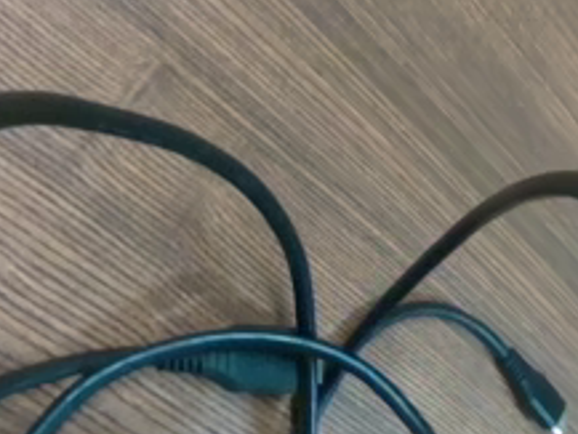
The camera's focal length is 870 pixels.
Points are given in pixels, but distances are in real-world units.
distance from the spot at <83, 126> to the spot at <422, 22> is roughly 139 millimeters
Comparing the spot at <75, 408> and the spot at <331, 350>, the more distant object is the spot at <331, 350>.
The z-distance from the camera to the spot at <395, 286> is 312 millimeters.
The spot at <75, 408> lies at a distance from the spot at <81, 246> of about 44 millimeters.
